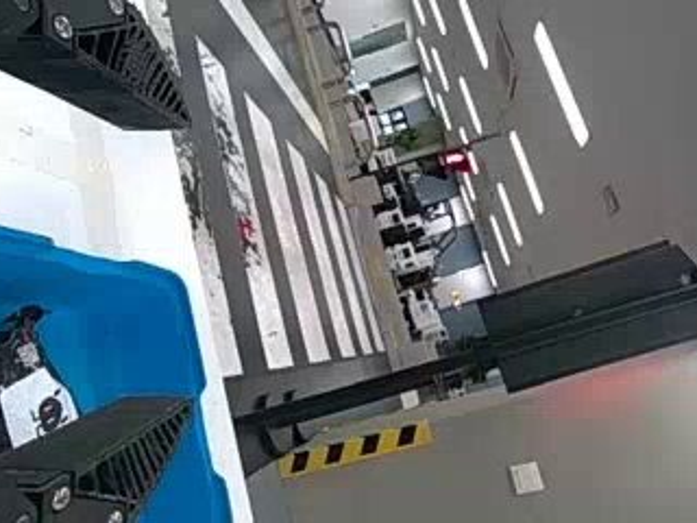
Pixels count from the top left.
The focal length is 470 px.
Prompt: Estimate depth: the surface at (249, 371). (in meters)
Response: around 2.459 m

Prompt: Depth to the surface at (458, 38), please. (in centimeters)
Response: around 675.6 cm

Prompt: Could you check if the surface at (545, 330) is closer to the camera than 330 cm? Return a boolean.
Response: true

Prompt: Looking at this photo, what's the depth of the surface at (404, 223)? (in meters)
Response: around 7.676 m

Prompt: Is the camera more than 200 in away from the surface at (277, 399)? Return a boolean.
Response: false

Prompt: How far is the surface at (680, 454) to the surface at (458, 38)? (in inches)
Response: around 246.8 in

